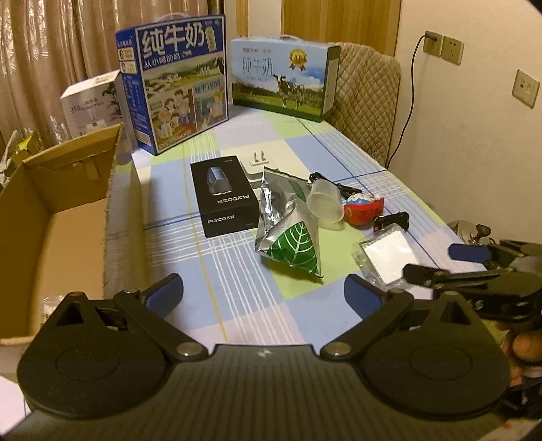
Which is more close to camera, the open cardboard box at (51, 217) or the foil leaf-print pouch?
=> Closer: the foil leaf-print pouch
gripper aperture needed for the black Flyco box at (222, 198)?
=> 7.7cm, roughly.
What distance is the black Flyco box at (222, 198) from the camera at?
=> I'd say 33.1cm.
